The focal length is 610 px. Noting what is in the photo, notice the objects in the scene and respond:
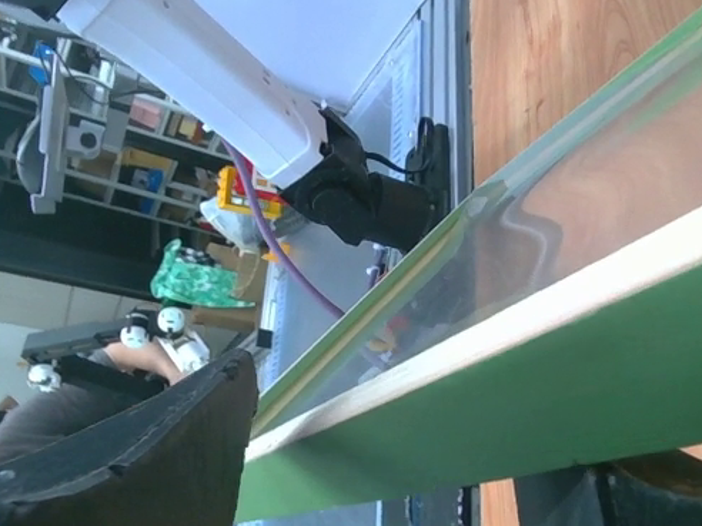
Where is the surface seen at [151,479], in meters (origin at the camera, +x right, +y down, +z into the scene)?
(-0.028, 0.031, 0.088)

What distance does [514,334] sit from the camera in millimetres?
78

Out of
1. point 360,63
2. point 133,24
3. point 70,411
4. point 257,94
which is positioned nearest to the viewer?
point 133,24

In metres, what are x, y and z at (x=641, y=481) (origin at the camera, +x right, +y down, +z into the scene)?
(0.034, 0.025, 0.067)

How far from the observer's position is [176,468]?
98 mm

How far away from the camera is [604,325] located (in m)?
0.067

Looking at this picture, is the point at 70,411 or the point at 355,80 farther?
the point at 70,411

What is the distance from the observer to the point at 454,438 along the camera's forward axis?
0.095 m

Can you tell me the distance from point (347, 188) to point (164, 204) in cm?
509.2

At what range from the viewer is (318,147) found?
490 millimetres

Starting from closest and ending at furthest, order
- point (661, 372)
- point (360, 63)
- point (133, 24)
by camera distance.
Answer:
point (661, 372) < point (133, 24) < point (360, 63)

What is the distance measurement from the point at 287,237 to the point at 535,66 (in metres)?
0.608

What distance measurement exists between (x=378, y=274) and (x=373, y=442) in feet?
1.819

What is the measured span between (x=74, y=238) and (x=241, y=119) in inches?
178.82

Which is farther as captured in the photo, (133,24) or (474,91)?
(474,91)

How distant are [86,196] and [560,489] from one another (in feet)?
17.818

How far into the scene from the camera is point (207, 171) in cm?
528.3

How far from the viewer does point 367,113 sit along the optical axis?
0.822 meters

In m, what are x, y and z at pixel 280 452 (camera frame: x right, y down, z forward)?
(-0.015, 0.041, 0.130)

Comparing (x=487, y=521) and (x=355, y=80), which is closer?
(x=487, y=521)

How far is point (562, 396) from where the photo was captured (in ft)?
0.253

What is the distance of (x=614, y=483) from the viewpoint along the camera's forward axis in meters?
0.071

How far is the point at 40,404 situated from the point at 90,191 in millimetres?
4503
